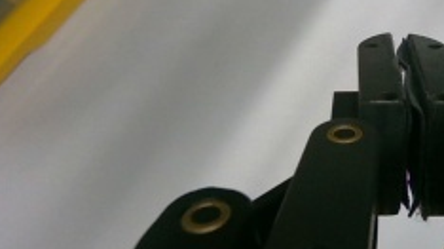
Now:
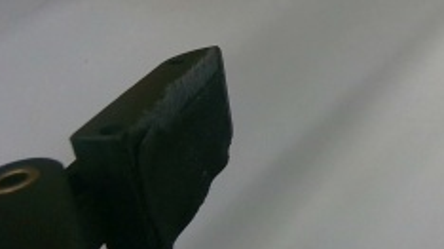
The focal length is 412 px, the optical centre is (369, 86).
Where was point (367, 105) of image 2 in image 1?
[192, 186]
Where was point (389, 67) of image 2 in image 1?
[207, 149]
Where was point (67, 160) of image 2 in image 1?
out of view
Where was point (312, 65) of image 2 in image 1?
[140, 165]
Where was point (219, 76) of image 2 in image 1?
on the gripper
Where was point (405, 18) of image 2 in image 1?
[214, 101]
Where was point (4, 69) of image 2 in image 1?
out of view
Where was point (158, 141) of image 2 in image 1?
on the gripper
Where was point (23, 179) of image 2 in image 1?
on the gripper
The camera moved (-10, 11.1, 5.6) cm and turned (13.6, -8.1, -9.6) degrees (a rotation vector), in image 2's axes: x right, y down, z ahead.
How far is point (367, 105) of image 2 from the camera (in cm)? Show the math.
In image 1: (192, 186)
Lens distortion: small
Corrected for the turn = (192, 186) rotated by (-13.6, 8.1, 9.6) degrees = (224, 261)
Parallax in y = 261 − 105 = 156 px
Pixels from centre = 261 − 86 = 175 px
Depth = (focal length × move down − pixels from centre × move ahead) / parallax = (412 × 11.1 − 175 × 5.6) / 156 = (4573.2 − 980) / 156 = 3593.2 / 156 = 23.0 cm
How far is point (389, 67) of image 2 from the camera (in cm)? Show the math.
In image 1: (207, 149)
Lens distortion: small
Corrected for the turn = (207, 149) rotated by (-13.6, 8.1, 9.6) degrees = (247, 225)
Parallax in y = 225 − 67 = 158 px
Pixels from centre = 225 − 86 = 139 px
Depth = (focal length × move down − pixels from centre × move ahead) / parallax = (412 × 11.1 − 139 × 5.6) / 158 = (4573.2 − 778.4) / 158 = 3794.8 / 158 = 24.0 cm
